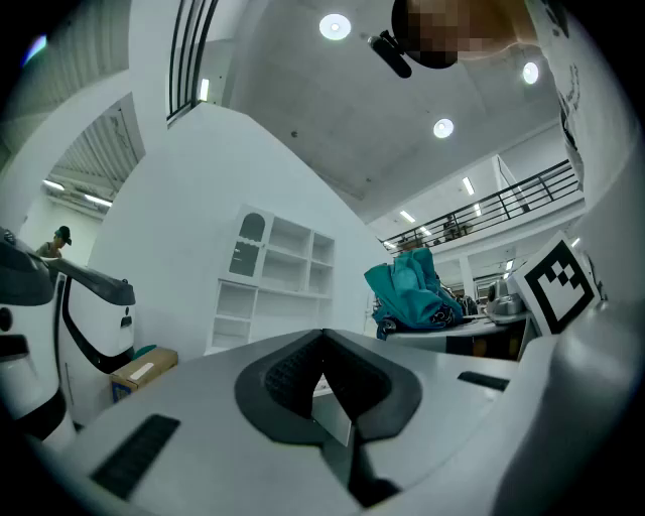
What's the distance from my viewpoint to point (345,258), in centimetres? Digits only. 205.7
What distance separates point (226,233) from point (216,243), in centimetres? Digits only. 13.9
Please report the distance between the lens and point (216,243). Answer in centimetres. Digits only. 125.2
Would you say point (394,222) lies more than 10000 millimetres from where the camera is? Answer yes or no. No
